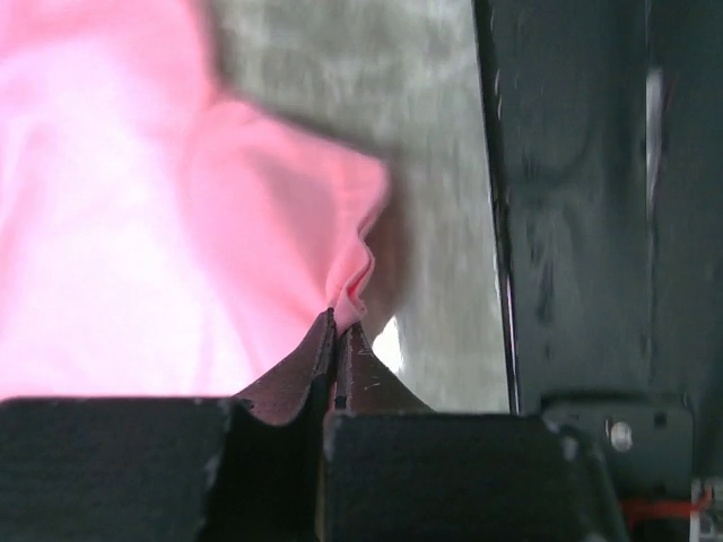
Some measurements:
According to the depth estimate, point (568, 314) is 9 inches from the camera.
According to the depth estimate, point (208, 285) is 10 inches from the camera.
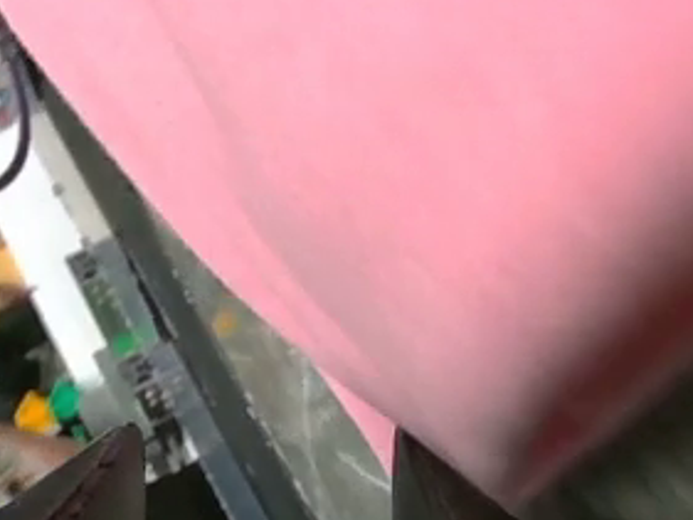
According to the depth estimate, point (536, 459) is 5 inches from the camera.
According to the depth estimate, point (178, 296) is 15 inches from the camera.
